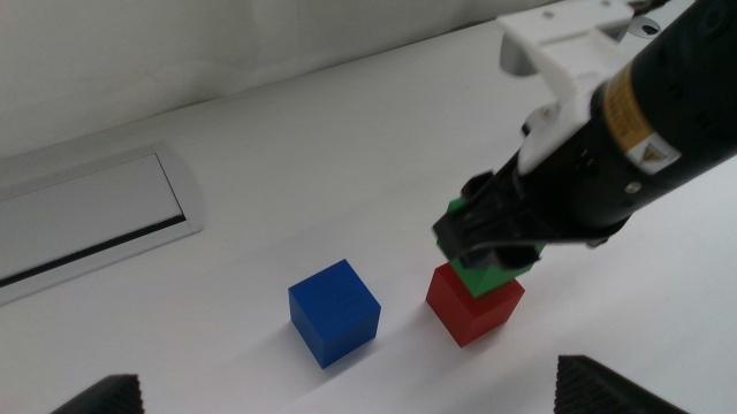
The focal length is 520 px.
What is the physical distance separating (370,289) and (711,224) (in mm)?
322

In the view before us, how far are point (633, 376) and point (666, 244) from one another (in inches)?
5.39

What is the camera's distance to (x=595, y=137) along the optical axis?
20.2 cm

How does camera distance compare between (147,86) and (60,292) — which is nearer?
(60,292)

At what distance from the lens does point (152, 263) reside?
0.44 meters

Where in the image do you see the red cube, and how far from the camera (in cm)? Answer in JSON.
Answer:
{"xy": [471, 305], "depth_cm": 36.8}

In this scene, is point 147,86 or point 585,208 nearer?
point 585,208

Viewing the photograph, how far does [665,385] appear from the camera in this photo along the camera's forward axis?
385 millimetres

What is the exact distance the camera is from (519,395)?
38.5 centimetres

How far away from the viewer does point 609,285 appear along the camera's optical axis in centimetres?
43.9

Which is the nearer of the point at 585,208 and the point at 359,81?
the point at 585,208

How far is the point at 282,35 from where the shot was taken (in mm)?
554

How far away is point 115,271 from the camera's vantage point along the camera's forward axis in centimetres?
43.7

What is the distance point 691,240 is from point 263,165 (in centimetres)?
40.2

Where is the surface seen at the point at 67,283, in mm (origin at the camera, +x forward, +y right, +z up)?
(430, -252, -61)

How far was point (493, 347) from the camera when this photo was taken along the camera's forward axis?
40.5cm

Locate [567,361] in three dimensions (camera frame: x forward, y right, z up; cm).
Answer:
(10.4, 3.8, -3.0)

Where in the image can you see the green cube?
(489, 274)

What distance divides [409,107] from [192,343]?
12.52 inches
